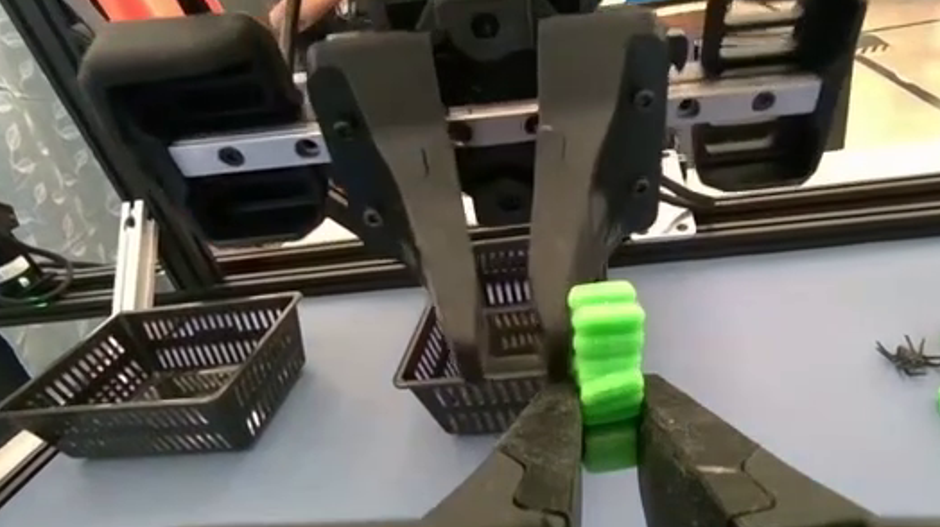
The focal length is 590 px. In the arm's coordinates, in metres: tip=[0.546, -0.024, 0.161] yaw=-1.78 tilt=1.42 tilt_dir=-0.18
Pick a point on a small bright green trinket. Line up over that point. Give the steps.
Small bright green trinket: at (607, 357)
Spot straight below the gripper: (605, 412)
Offset right in the image: about 0.002 m
Offset up in the image: about -0.004 m
Image right, in the arm's axes = (cos(yaw), sin(yaw)) = (cos(-1.78), sin(-1.78)) = (-0.208, -0.978)
Image up, in the arm's axes = (-sin(yaw), cos(yaw)) = (0.978, -0.208)
Move = offset right * image right + offset up * image up = 0.002 * (-0.208, -0.978) + (-0.004) * (0.978, -0.208) = (-0.004, -0.001) m
Target = tip + move = (0.546, -0.024) + (-0.004, -0.001) = (0.542, -0.025) m
Length of the move = sqrt((-0.004)^2 + (-0.001)^2) = 0.004 m
Lined up already (within 0.02 m)? 0.004 < 0.02, so yes
